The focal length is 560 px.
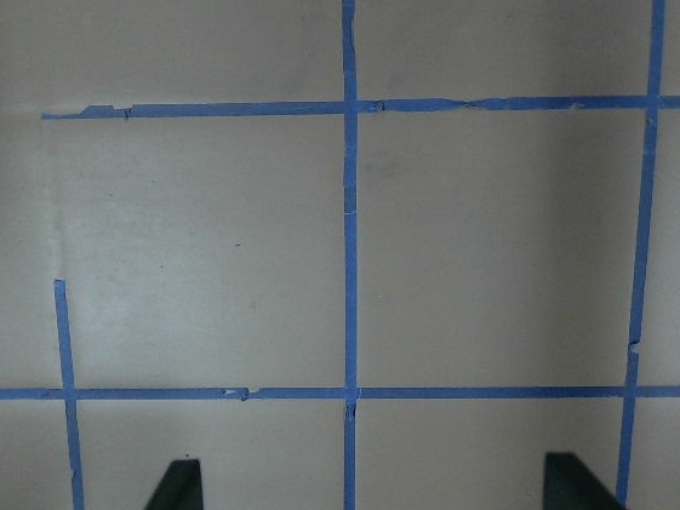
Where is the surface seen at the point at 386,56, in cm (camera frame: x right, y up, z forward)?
(3.6, 15.4, 44.2)

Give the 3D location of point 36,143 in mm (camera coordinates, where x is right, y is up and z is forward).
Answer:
(-246, 91, 453)

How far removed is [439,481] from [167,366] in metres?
0.260

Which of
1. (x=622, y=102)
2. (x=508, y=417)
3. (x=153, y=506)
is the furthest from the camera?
(x=508, y=417)

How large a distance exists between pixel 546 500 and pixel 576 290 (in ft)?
1.178

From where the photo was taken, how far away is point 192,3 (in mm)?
436

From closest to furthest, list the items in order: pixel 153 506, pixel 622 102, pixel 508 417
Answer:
pixel 153 506 → pixel 622 102 → pixel 508 417

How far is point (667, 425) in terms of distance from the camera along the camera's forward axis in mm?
490

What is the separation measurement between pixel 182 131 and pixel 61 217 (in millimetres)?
125

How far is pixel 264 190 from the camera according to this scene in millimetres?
459

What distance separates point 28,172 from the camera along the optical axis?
45.7cm

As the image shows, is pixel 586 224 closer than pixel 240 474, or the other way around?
pixel 586 224

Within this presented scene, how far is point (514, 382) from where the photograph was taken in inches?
19.08

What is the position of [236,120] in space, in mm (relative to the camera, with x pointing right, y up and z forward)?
(-82, 107, 451)

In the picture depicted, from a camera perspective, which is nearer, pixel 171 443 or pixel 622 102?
pixel 622 102

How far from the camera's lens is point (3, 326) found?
476 mm

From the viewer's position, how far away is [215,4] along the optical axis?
1.431 feet

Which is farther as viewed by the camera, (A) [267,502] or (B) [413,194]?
(A) [267,502]

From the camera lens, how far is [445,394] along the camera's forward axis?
485mm

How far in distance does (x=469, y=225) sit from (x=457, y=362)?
117 millimetres

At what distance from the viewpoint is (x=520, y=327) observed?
18.78 inches

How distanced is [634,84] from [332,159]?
0.794 ft

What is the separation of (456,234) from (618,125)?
152 mm
